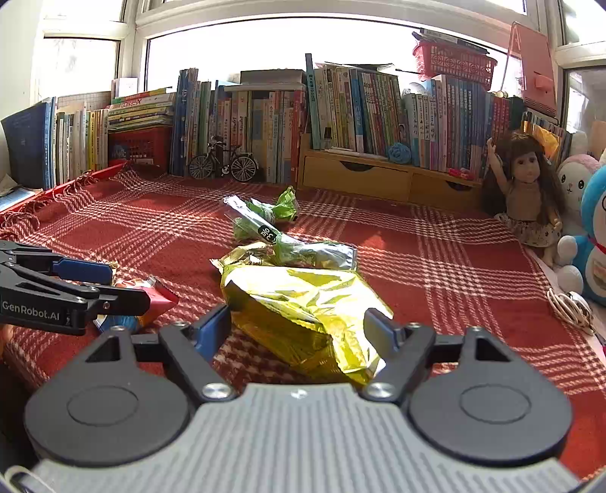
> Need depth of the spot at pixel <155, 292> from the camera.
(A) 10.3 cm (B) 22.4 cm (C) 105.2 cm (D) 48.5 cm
B
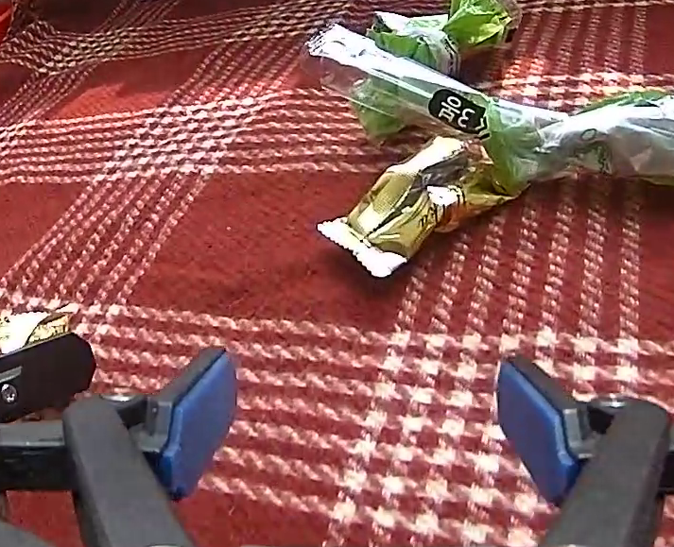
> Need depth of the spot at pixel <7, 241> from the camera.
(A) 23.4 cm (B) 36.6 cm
B
